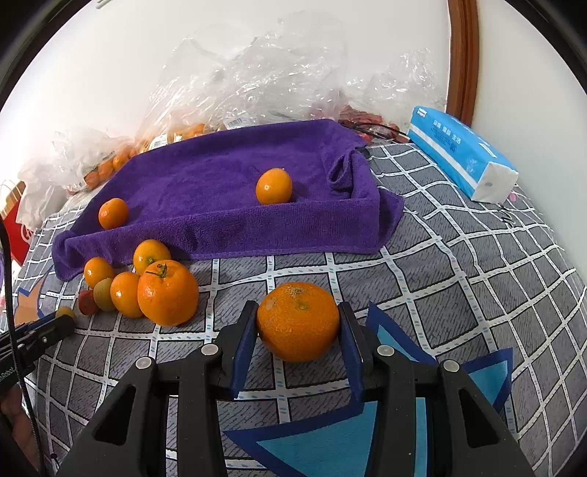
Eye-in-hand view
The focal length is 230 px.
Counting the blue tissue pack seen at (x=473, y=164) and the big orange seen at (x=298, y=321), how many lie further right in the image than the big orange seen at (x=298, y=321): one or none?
one
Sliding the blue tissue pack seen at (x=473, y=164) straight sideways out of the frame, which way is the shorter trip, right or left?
right
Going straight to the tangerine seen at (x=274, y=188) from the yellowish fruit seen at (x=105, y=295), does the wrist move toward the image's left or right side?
right
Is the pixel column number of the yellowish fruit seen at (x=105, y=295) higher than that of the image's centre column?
no
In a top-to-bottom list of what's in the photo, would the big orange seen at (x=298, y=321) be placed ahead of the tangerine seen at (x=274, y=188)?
no
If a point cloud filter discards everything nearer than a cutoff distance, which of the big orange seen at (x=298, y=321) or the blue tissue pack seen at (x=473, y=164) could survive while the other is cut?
the blue tissue pack
